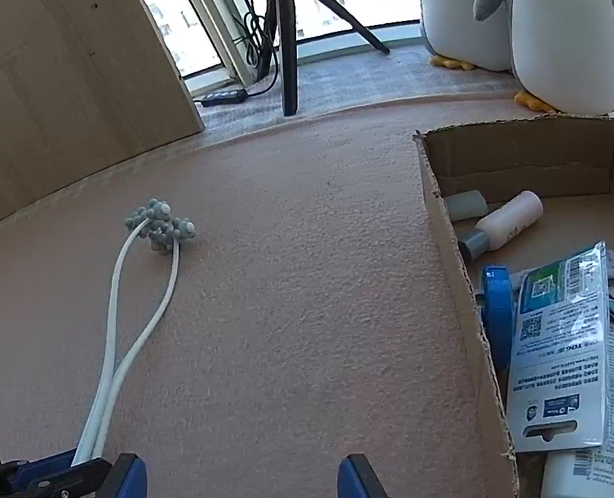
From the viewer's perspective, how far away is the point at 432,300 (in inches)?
9.54

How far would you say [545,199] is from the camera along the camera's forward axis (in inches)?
10.68

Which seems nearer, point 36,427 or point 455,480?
point 455,480

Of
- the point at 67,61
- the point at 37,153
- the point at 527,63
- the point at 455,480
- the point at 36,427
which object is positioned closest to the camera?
the point at 455,480

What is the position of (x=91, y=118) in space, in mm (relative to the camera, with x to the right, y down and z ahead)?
(-265, -185, 475)

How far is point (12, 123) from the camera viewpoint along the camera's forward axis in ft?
1.530

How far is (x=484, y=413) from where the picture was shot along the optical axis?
0.160m

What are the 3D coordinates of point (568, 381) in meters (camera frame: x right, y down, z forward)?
(0.117, 0.049, 0.151)

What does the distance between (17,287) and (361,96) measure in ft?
1.454

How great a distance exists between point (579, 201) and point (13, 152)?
0.665 metres

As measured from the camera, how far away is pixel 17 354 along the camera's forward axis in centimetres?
31.3

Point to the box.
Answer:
(469,319)

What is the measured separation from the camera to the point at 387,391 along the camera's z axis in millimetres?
210

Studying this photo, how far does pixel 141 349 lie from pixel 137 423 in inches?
2.31

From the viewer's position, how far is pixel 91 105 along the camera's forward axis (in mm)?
465

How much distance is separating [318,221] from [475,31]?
309 mm

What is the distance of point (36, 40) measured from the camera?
1.326ft

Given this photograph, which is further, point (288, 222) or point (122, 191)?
point (122, 191)
